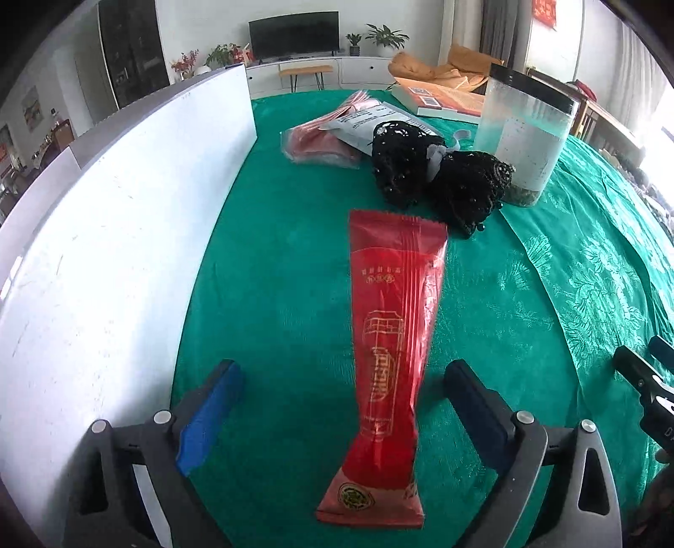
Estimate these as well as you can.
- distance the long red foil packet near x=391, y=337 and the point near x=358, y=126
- Around 19.2cm, point to point.
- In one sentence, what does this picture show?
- A gripper's jaws are open on either side of a narrow wrapped packet lying on a covered table, with several household items behind it.
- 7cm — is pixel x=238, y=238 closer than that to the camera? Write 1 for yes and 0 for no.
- 0
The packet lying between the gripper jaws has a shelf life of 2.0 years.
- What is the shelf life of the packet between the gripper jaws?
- 2.0 years
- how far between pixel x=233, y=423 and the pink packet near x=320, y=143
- About 23.7cm apart.
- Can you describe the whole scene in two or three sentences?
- A table with a patterned cloth stands in a bright living room, with a sealed packet lying between two gripper jaws. Behind the packet are a dark lacy bundle, some packages and a lidded container. A television, potted plants and a seat are visible in the background.
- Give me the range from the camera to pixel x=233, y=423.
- 10.4cm or so.
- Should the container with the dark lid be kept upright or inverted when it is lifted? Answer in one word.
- Upright
